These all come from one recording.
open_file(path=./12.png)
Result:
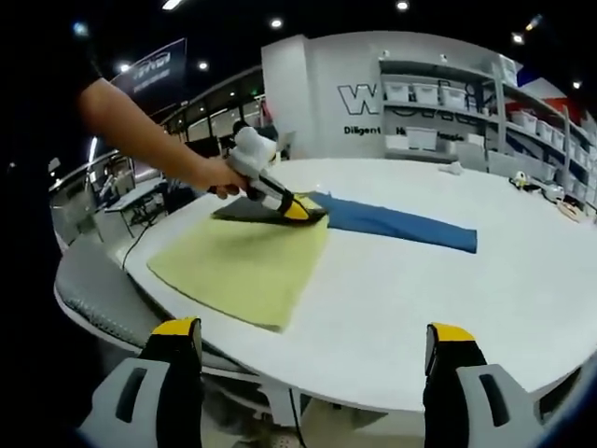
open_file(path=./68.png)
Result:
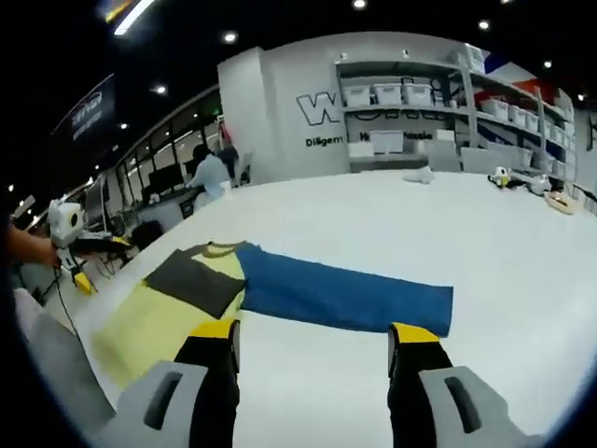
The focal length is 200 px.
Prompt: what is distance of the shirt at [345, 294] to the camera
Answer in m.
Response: 0.27 metres.

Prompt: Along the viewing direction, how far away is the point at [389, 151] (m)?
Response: 1.99 metres.

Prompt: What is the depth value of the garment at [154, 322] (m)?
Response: 0.26 metres.

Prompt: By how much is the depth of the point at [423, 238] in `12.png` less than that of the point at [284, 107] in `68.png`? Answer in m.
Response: 2.00 metres.

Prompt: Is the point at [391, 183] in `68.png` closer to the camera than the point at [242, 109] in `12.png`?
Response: Yes.

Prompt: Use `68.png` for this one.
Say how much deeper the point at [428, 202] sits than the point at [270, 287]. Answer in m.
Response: 0.22 metres.

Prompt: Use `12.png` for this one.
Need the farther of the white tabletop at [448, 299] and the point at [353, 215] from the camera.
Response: The point at [353, 215].

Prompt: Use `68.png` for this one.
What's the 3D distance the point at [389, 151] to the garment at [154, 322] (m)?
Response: 2.38 metres.

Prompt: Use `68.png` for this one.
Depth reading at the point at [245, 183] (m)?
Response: 2.08 metres.

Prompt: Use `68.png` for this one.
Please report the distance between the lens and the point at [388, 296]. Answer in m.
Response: 0.25 metres.

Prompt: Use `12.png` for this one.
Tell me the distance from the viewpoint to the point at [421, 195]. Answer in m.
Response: 0.51 metres.

